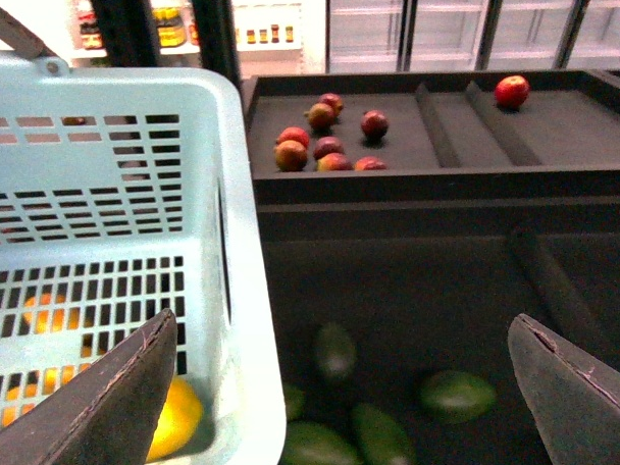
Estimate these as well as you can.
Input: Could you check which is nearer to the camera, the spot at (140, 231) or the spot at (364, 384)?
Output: spot at (140, 231)
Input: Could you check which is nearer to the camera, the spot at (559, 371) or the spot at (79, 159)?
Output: spot at (559, 371)
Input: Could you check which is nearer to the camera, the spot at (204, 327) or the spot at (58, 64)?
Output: spot at (58, 64)
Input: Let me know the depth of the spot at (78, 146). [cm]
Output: 32.7
